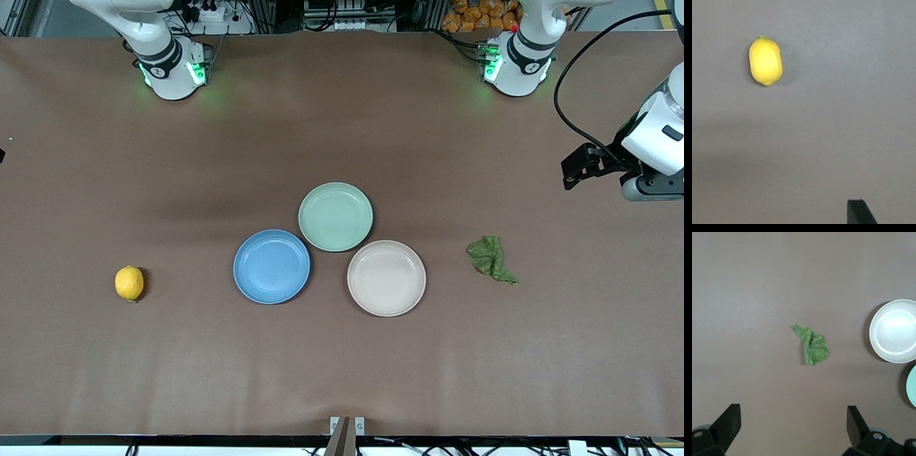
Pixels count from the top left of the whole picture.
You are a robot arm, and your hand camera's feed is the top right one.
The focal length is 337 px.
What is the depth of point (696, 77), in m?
0.654
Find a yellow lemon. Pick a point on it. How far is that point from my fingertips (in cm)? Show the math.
Where the fingertips would meet: at (749, 205), depth ~ 16.4 cm
Yellow lemon: at (765, 60), depth ~ 58.5 cm
Ahead = object depth - fingertip depth = 58.5 - 16.4 = 42.1 cm
Right of the fingertips ~ 0.0 cm
Down from the fingertips ~ -9.9 cm
Distance = sqrt(ahead**2 + right**2 + down**2) = sqrt(42.1**2 + 0.0**2 + (-9.9)**2) = 43.2 cm
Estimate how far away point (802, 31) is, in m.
0.646
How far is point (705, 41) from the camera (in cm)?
65.1
